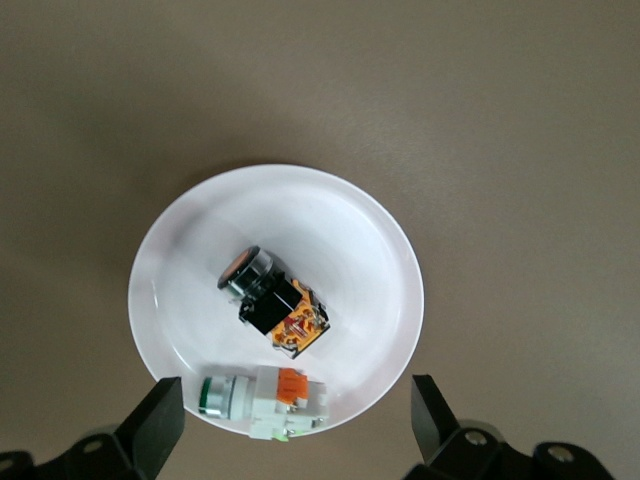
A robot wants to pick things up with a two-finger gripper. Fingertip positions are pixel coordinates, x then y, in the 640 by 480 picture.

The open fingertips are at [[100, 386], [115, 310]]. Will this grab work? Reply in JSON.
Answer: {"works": false, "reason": "misses"}

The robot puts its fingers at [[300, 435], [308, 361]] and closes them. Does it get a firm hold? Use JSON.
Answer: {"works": true}

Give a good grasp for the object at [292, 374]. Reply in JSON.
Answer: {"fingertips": [[234, 444], [254, 343]]}

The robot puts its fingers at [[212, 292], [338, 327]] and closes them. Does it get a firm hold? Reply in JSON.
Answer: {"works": true}

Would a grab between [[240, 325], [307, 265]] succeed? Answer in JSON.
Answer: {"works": true}

